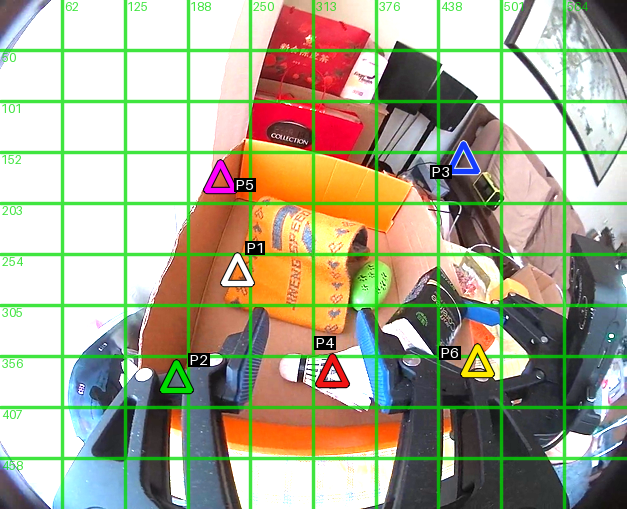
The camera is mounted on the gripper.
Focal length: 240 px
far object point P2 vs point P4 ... point P4
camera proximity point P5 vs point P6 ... point P5
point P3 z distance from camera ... 38 inches
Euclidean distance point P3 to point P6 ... 41 inches
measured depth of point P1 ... 10 inches
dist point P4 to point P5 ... 8 inches
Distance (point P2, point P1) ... 7 inches
